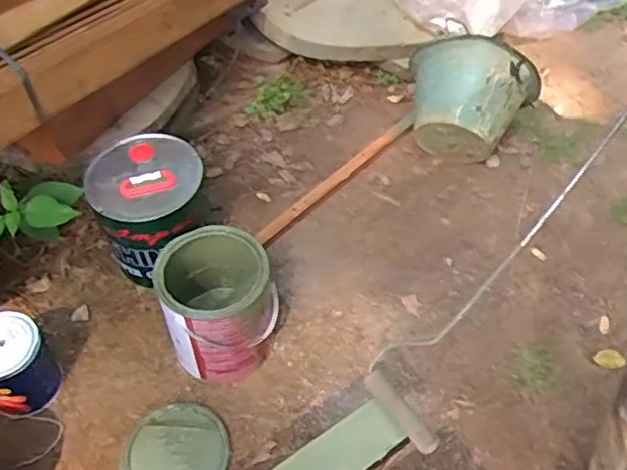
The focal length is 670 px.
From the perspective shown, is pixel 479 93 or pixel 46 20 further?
pixel 479 93

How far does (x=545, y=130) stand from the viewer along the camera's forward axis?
141.0 cm

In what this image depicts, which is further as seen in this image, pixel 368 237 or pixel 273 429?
pixel 368 237

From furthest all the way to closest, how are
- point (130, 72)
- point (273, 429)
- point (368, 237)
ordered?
point (368, 237)
point (130, 72)
point (273, 429)

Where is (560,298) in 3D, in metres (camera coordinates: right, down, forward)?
(0.430, 0.111, 1.165)

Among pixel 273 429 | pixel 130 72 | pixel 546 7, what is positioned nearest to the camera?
pixel 273 429

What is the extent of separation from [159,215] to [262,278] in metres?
0.200

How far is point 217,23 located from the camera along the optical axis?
127.3 cm

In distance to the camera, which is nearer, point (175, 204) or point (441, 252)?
point (175, 204)

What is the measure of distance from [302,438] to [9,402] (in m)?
0.436

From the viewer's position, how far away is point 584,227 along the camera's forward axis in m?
1.269

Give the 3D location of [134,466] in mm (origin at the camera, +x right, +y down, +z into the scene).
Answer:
(-261, 337, 975)

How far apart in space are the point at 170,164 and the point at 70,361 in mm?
361

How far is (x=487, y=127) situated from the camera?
4.021 feet

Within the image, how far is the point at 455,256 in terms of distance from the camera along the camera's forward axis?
1.206 m

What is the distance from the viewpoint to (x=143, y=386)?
106.6cm

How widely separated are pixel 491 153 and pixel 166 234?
67.1cm

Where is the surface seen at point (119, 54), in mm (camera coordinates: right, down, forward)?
(-312, -290, 1076)

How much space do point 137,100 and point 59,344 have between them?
1.472 feet

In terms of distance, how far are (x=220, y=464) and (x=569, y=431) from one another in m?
0.520

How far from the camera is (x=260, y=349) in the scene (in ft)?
3.413

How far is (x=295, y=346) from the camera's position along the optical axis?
3.622ft

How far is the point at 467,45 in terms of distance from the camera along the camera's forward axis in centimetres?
125.0
